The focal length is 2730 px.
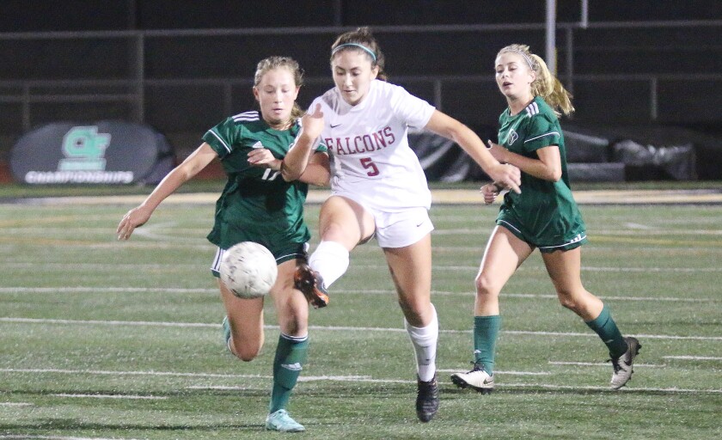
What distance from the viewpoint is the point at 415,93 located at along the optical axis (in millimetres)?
66937

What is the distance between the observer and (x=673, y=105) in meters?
66.9

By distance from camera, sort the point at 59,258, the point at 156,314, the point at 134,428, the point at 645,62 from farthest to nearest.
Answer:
the point at 645,62 > the point at 59,258 > the point at 156,314 > the point at 134,428

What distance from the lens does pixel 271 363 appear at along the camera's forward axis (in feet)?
58.5

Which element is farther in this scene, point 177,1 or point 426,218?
point 177,1

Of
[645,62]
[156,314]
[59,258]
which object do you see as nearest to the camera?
[156,314]

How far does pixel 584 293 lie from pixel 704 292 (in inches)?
349

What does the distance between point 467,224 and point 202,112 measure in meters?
31.5

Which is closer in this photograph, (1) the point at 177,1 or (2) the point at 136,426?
(2) the point at 136,426

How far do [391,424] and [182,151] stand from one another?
55.1 meters

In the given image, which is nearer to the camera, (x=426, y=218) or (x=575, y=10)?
(x=426, y=218)

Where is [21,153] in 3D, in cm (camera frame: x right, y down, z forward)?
(-750, -147, 6016)

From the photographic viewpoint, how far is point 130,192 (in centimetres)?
5494

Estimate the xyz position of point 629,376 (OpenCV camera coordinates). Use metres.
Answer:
(1.54, 0.90, 15.63)

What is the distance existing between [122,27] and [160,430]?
207ft

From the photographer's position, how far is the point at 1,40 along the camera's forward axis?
74187 mm

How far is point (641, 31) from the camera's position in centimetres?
6712

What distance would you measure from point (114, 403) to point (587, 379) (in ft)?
9.90

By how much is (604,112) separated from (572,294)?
5138cm

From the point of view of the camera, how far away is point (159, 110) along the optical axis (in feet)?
237

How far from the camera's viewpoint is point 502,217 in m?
15.8

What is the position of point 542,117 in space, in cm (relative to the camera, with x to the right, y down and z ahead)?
(102, -58, 1530)

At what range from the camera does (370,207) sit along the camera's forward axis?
545 inches
